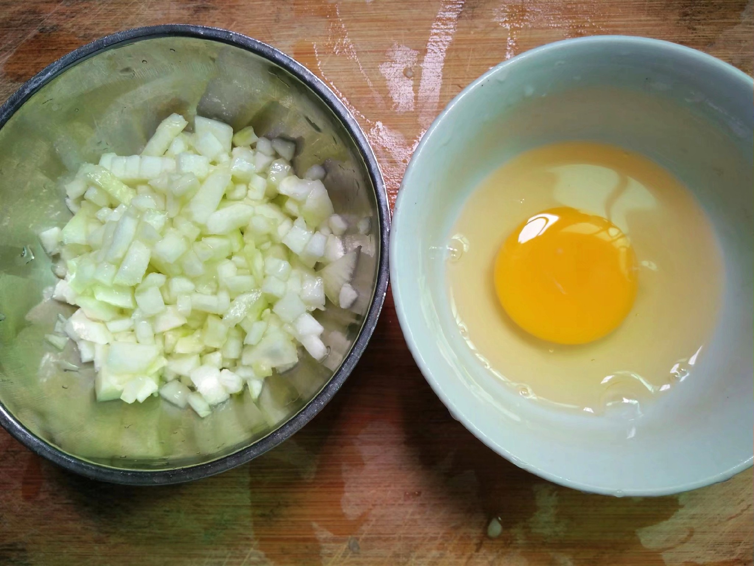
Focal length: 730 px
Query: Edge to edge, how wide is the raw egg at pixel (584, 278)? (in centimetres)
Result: 7.9 cm
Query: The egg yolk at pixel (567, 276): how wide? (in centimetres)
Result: 4.0 cm
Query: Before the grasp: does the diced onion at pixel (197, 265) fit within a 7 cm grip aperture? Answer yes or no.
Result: no
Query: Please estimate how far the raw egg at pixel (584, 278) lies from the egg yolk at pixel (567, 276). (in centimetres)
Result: 0.5 cm
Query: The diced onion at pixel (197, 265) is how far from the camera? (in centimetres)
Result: 20.6 cm
